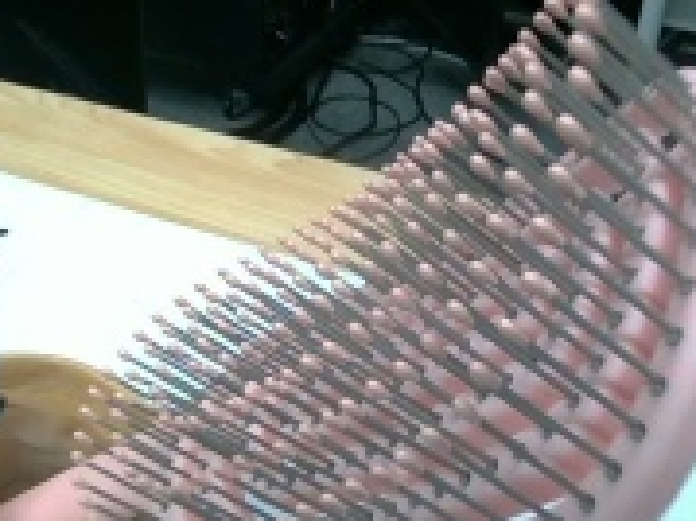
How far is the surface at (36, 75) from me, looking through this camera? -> It's 1500 mm away.
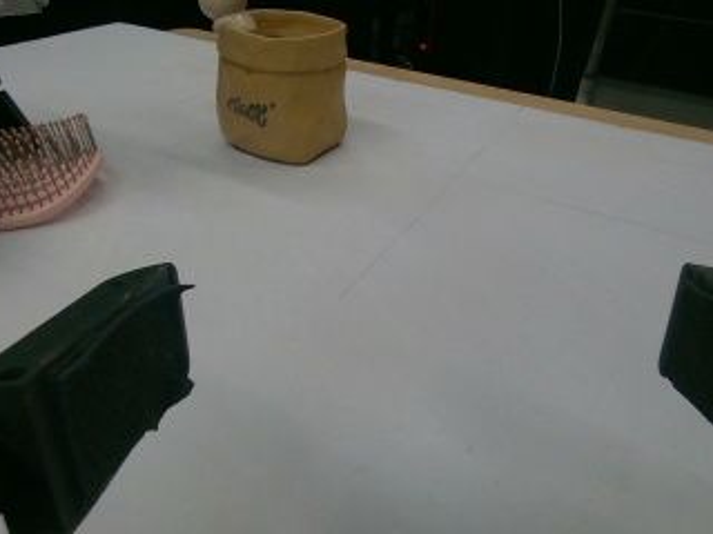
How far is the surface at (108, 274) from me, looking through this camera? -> It's 223 mm away.
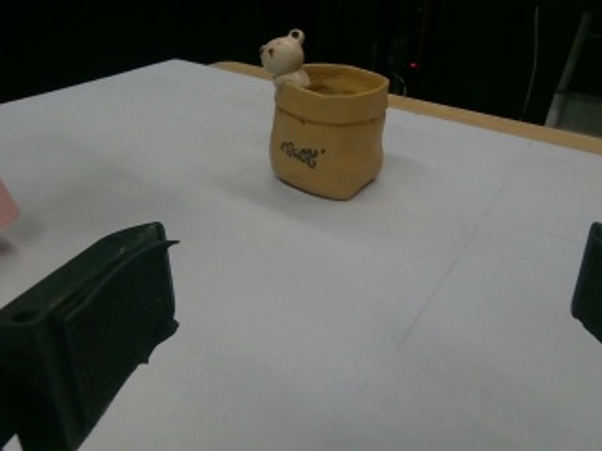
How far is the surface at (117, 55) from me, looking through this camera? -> It's 1274 mm away.
